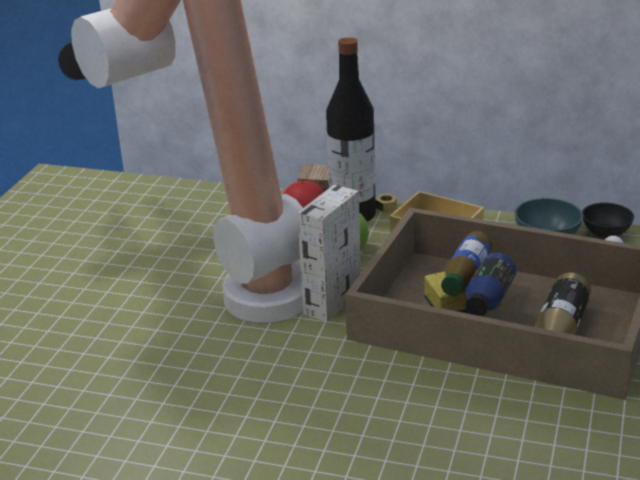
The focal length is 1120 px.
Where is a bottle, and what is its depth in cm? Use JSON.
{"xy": [466, 262], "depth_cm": 156.4}
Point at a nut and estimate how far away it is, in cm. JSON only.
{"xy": [386, 202], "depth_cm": 186.1}
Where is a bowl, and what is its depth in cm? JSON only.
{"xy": [607, 219], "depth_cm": 179.9}
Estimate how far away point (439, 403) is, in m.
1.43
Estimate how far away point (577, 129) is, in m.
2.11
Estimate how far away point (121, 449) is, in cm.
137.4
